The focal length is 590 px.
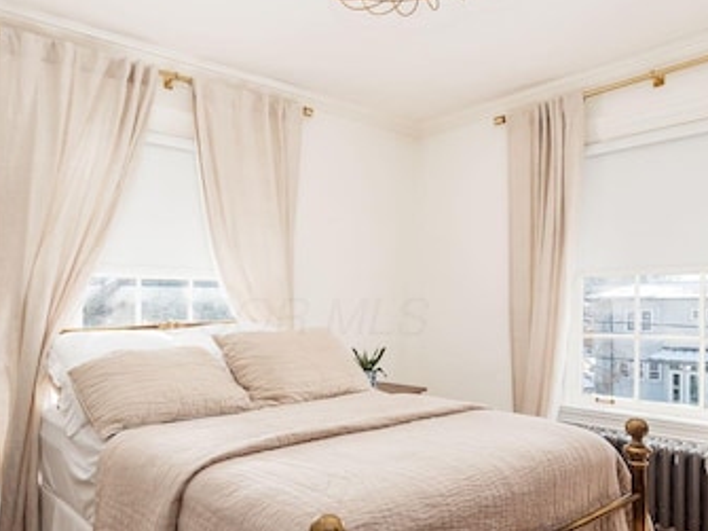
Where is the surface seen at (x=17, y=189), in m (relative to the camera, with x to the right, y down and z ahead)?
(-1.51, -0.33, 2.56)

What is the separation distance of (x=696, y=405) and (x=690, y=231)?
92 cm

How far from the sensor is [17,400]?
242cm

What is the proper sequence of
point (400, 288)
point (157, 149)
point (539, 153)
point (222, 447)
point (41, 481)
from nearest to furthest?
1. point (222, 447)
2. point (41, 481)
3. point (157, 149)
4. point (539, 153)
5. point (400, 288)

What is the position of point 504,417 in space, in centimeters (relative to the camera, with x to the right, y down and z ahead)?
(54, 57, 220)

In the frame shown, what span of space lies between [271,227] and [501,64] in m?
1.57

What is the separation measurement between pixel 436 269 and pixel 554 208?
1018 millimetres

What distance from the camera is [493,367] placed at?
13.0 feet

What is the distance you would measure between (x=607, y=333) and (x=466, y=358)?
0.90 metres

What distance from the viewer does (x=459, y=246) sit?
425 centimetres

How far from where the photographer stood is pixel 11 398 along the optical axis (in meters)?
2.45

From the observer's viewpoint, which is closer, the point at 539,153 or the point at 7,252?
the point at 7,252

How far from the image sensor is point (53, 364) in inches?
98.7

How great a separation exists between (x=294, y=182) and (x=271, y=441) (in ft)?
7.30

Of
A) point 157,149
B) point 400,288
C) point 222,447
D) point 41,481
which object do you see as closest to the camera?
point 222,447

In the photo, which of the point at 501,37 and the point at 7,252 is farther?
the point at 501,37

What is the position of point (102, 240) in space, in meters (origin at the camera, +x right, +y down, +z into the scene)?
(-1.22, -0.11, 2.77)

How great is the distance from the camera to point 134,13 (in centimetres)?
275

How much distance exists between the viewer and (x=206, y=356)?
2508 millimetres

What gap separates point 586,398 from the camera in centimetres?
370

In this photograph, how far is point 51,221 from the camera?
2625mm

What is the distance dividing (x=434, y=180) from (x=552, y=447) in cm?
292
